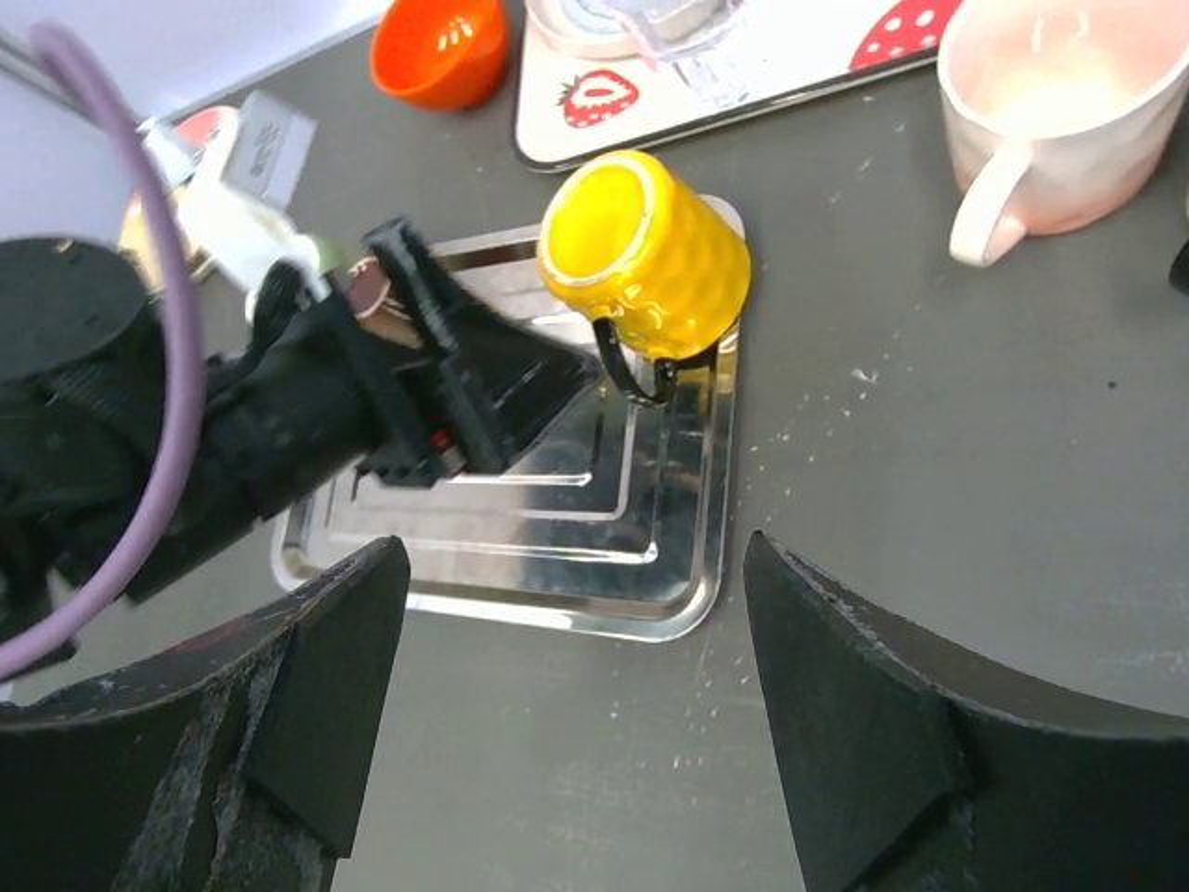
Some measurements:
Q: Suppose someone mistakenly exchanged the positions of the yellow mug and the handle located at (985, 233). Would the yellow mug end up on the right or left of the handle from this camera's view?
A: right
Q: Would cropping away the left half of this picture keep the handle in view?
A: yes
